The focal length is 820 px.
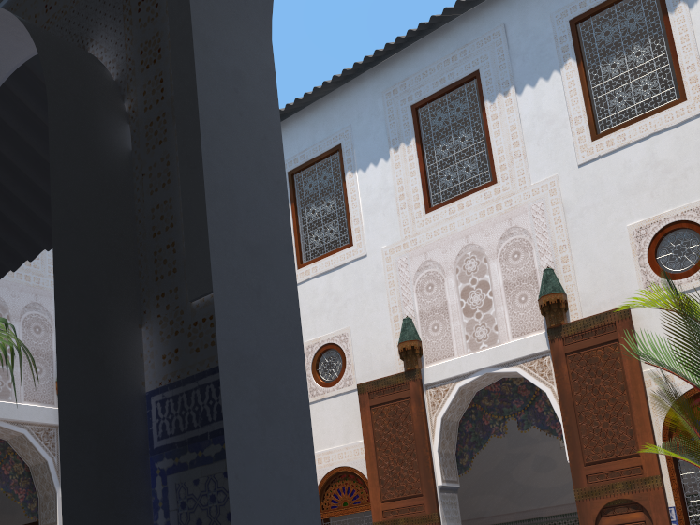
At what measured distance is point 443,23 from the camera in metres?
7.52

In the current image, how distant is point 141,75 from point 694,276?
4.71m

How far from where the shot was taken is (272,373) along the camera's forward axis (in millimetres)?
958

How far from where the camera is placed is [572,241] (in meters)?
5.94

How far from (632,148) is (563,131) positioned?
0.55 meters

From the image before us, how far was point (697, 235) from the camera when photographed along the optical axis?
25.4 ft

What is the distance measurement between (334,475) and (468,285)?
194cm

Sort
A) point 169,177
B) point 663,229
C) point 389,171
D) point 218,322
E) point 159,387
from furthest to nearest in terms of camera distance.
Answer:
point 389,171, point 663,229, point 169,177, point 159,387, point 218,322

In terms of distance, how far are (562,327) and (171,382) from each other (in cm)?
489

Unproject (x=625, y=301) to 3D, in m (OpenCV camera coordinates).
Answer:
(1.84, 0.26, 5.58)

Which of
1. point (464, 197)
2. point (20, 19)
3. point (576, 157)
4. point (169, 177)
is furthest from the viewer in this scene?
point (464, 197)

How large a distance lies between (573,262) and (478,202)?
3.14 ft

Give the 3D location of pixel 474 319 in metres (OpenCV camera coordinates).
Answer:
(0.94, 0.43, 6.26)

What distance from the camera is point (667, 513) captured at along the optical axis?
196 inches

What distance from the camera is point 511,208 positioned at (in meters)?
6.31

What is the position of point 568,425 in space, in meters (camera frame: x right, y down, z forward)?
(1.48, 1.09, 5.51)

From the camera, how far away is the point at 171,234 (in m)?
1.24

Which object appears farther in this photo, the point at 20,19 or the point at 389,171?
the point at 389,171

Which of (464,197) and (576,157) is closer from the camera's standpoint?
(576,157)

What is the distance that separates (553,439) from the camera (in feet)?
26.3

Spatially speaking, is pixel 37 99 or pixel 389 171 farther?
pixel 389 171

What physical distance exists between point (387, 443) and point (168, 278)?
17.5 feet

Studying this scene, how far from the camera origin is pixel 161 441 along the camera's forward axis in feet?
3.77
